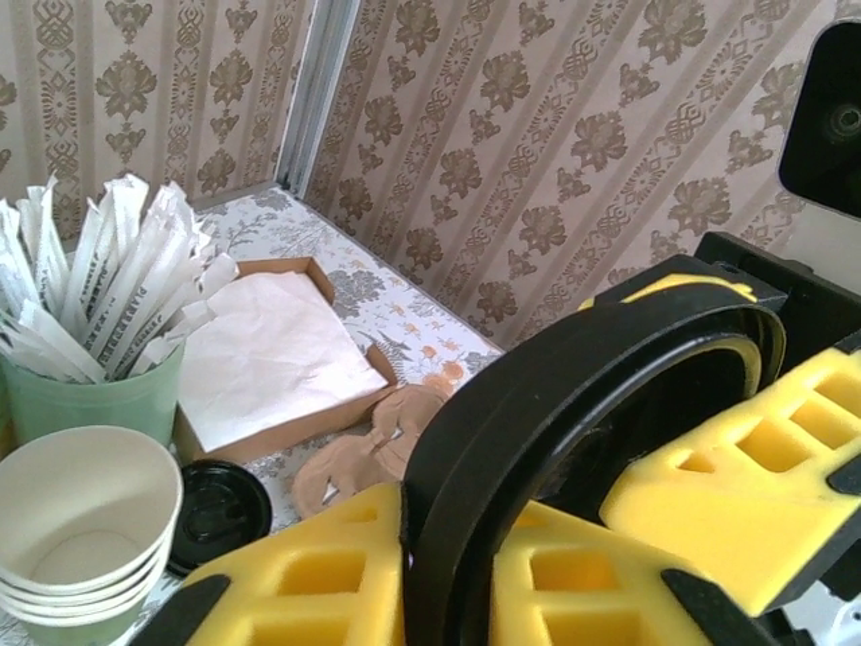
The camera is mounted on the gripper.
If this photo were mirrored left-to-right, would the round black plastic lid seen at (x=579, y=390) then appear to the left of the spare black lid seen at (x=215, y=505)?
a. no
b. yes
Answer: b.
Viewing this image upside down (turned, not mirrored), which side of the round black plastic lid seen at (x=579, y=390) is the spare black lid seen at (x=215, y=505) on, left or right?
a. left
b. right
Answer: b.
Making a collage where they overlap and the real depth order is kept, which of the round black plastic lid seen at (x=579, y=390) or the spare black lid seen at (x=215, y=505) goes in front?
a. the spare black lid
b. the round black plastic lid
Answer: b.
